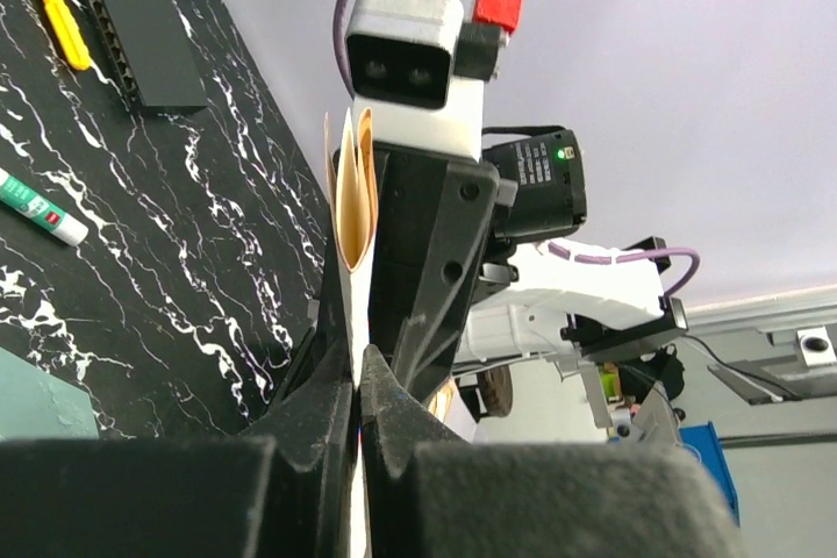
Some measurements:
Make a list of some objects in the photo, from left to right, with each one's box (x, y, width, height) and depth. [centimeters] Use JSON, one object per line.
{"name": "yellow utility knife", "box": [44, 0, 48, 71], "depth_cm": 44.6}
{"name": "black box", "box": [91, 0, 116, 114], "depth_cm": 51.3}

